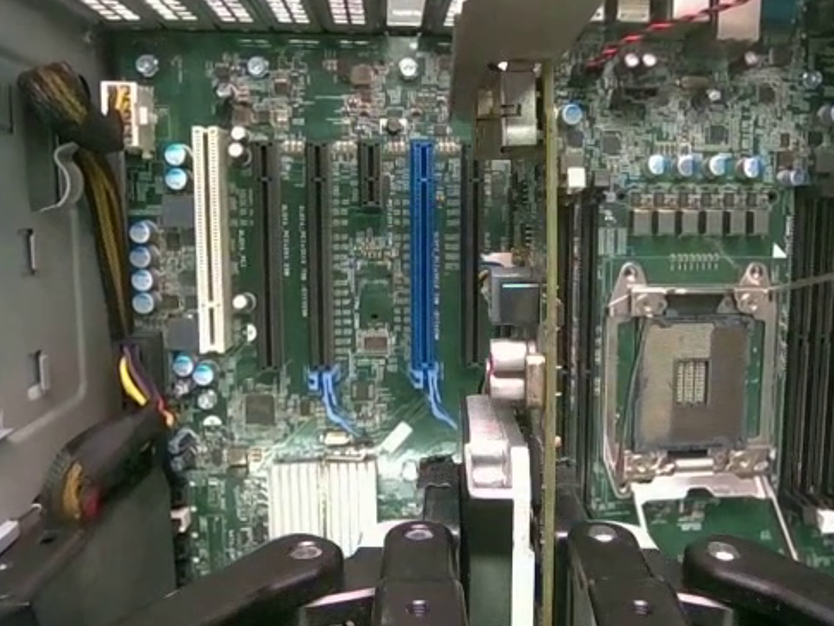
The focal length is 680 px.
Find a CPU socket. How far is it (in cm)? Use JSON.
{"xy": [692, 372], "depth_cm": 29.2}
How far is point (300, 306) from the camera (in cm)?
27.3
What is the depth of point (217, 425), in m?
0.274
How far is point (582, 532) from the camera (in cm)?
11.3
